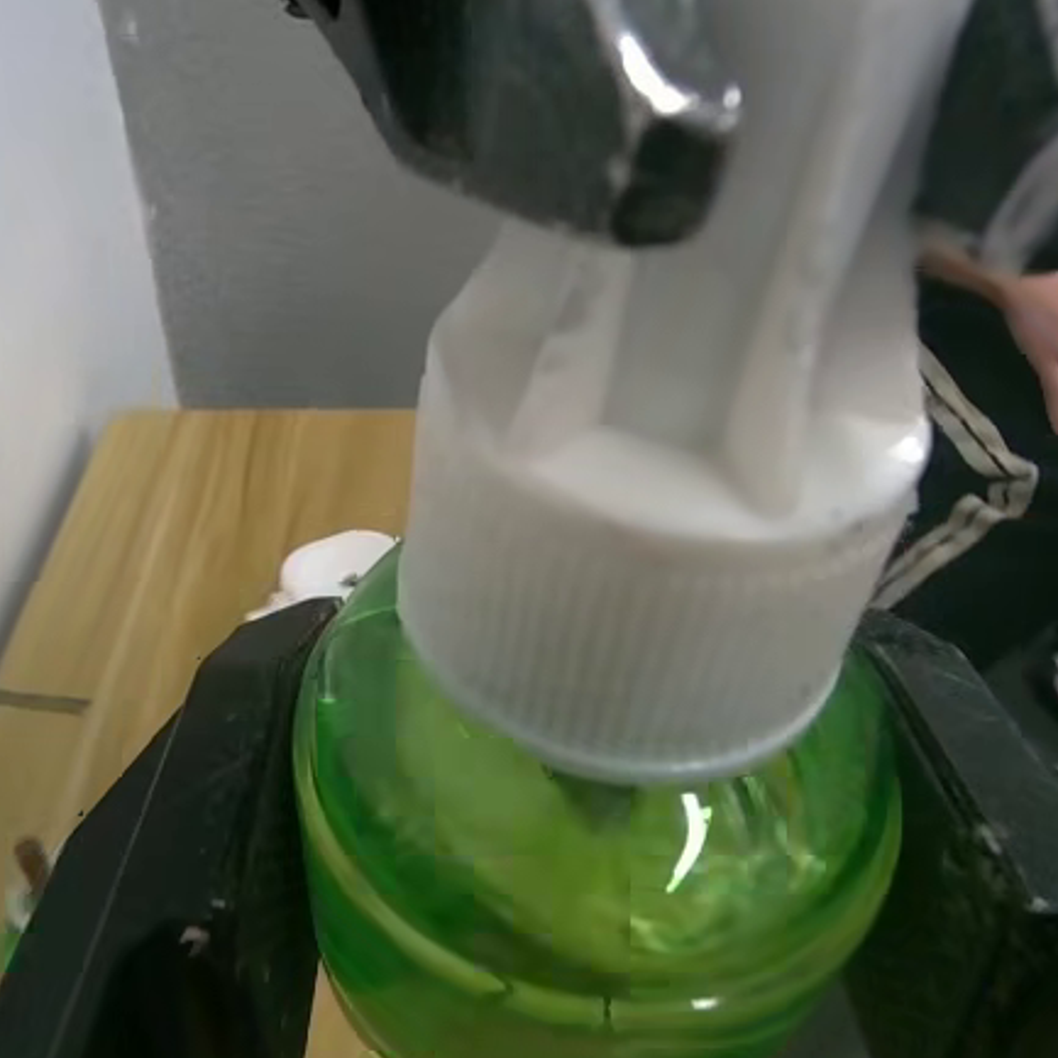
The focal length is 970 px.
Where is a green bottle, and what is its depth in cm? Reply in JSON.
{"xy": [597, 861], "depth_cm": 5.8}
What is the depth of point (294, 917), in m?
0.065
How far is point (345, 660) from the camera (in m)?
0.067
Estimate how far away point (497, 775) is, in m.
0.059
